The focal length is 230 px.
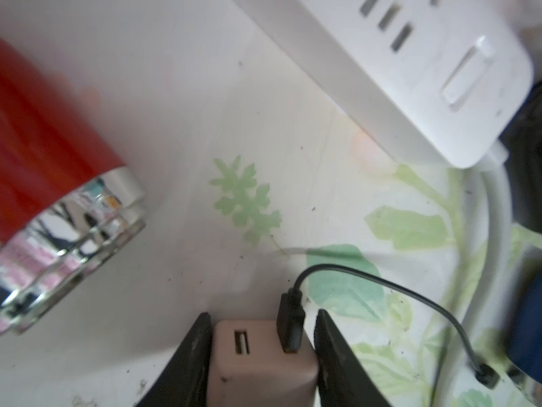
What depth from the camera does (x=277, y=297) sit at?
0.335 ft

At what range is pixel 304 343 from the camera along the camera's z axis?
0.09 meters

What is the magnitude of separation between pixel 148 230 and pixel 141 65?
5.3 centimetres

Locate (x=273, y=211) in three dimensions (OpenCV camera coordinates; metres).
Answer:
(0.001, 0.003, 0.093)

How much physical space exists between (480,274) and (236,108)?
14.6 centimetres

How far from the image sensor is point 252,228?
0.304 ft

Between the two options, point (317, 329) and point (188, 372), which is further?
point (317, 329)

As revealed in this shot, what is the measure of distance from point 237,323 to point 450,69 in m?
0.11

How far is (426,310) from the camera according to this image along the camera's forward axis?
122 millimetres

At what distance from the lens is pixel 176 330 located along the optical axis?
96 mm

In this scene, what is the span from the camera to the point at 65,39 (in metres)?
0.07

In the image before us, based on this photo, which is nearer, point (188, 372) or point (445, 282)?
point (188, 372)

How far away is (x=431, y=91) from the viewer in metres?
0.07

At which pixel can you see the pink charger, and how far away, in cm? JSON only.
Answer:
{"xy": [255, 366], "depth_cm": 7.9}

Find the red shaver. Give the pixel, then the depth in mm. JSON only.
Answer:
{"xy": [16, 141], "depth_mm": 47}

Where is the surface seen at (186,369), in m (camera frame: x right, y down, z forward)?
(-0.025, 0.045, 0.067)

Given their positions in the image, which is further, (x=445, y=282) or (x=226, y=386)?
(x=445, y=282)

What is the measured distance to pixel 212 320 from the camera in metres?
0.10

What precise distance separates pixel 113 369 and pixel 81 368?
0.01 metres
